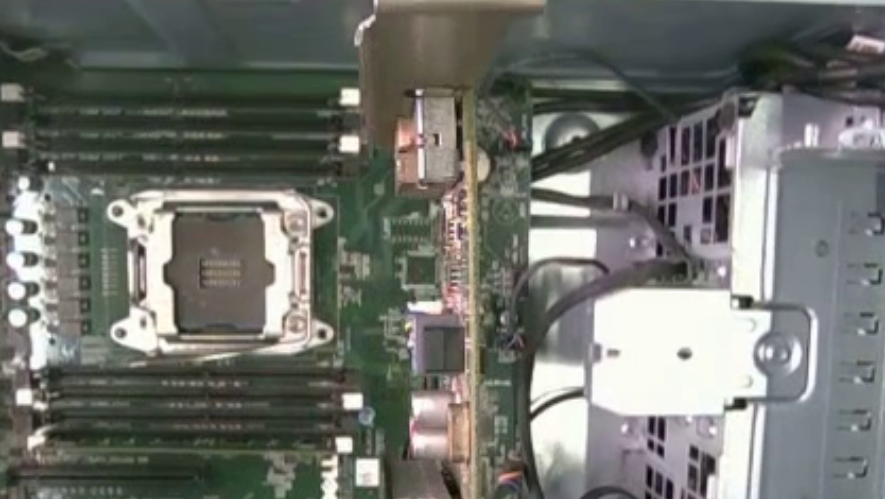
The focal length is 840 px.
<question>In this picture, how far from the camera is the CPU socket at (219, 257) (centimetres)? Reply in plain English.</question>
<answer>The CPU socket at (219, 257) has a depth from the camera of 38.5cm.</answer>
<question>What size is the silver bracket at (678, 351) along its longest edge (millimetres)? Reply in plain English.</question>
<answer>The length of the silver bracket at (678, 351) is about 84mm.</answer>
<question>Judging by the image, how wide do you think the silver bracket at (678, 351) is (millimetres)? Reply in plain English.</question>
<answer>The real-world width of the silver bracket at (678, 351) is close to 48mm.</answer>
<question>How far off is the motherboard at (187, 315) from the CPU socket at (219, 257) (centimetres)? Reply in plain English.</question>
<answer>The direct distance between the CPU socket at (219, 257) and the motherboard at (187, 315) works out to 3.0cm.</answer>
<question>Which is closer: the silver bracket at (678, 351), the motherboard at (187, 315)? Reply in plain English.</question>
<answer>Between the silver bracket at (678, 351) and the motherboard at (187, 315), the one that comes first in depth is the silver bracket.</answer>
